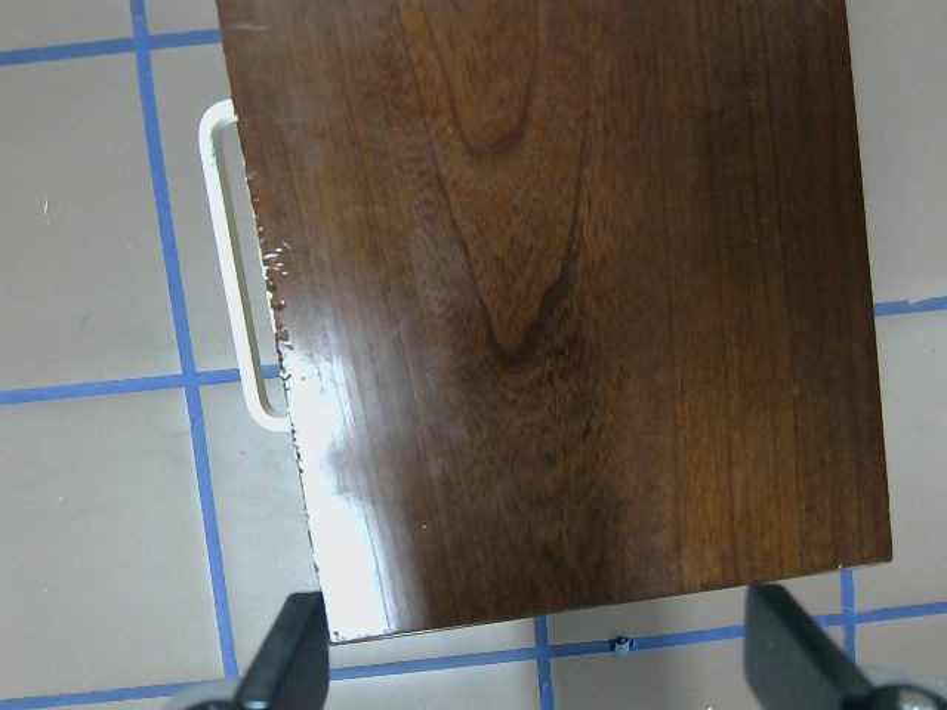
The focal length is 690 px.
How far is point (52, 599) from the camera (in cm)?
52.6
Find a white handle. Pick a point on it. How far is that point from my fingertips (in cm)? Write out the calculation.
Where the fingertips would meet: at (530, 603), depth ~ 16.0 cm
White handle: at (238, 266), depth ~ 35.7 cm
Ahead = object depth - fingertip depth = 35.7 - 16.0 = 19.7 cm
Right of the fingertips ~ -13.6 cm
Down from the fingertips ~ -10.5 cm
Straight-line distance = sqrt(ahead**2 + right**2 + down**2) = sqrt(19.7**2 + (-13.6)**2 + (-10.5)**2) = 26.1 cm
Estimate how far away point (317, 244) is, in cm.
29.4
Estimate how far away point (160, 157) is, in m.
0.496
